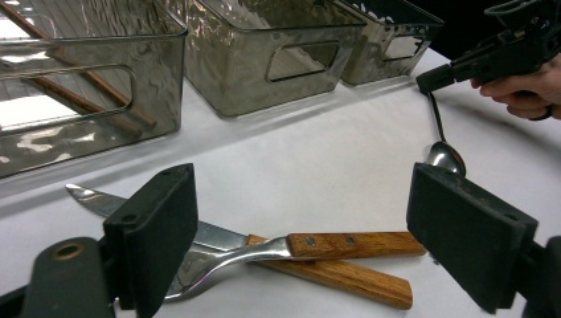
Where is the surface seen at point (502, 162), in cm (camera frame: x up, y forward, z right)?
(-0.4, 31.0, 24.4)

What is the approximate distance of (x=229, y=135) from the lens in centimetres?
22.6

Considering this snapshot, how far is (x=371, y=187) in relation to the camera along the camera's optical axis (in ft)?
0.74

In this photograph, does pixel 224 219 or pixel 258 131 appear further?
pixel 258 131

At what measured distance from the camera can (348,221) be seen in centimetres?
19.6

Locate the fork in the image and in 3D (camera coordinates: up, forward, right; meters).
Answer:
(344, 244), at (-0.048, 0.159, 0.037)

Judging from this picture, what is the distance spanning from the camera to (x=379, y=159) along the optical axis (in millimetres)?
255

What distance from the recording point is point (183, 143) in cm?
20.7

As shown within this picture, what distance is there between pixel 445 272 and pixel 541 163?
25.8cm

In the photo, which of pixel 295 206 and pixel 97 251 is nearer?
pixel 97 251

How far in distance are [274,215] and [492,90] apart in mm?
324

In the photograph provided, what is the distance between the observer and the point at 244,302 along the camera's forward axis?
0.465 feet

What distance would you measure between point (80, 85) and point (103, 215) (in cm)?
12.3

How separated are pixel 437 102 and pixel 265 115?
0.834 ft

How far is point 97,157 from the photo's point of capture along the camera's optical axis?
17.9 centimetres

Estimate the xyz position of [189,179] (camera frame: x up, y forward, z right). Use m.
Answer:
(-0.007, 0.089, -0.028)

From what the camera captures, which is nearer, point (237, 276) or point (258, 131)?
point (237, 276)

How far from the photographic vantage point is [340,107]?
302 mm
